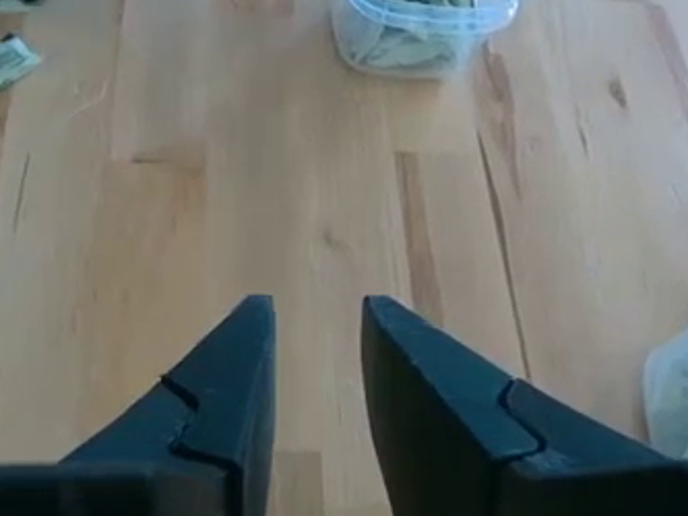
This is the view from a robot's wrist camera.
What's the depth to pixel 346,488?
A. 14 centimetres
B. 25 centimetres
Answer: B.
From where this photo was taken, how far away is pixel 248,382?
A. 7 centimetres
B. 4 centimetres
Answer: A.
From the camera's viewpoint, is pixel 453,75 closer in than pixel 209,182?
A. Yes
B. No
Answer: B.
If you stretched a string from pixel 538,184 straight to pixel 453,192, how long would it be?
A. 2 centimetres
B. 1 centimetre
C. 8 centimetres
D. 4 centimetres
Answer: D.
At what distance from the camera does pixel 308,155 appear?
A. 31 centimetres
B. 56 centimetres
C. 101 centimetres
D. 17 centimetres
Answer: A.
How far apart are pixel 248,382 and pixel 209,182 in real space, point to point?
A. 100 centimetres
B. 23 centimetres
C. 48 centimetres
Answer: B.
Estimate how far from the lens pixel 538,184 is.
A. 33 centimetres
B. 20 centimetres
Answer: A.
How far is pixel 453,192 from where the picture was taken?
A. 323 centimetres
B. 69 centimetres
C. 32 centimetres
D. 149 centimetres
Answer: C.
